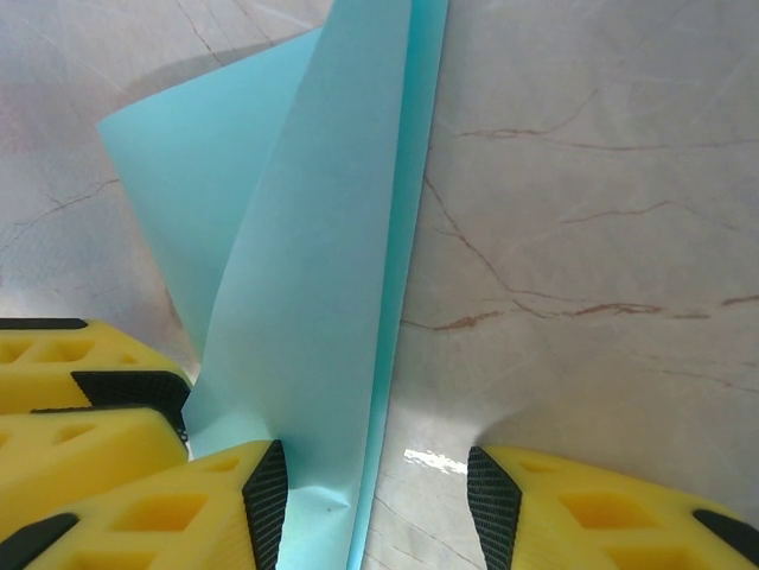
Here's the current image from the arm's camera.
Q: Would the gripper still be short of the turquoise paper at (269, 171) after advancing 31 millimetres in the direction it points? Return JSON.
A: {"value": false}
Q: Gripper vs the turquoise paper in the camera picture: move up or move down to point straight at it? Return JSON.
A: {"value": "up"}
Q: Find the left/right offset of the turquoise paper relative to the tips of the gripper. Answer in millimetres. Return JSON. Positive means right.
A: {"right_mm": -20}
